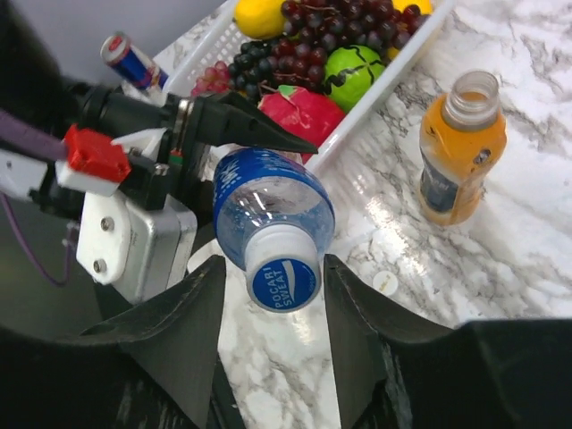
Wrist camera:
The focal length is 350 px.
Q1. Quick one: the bottle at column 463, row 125 relative to the gripper fingertips, in inches, axes x right, y down, z forward?
A1. [4.8, -3.1, 3.2]

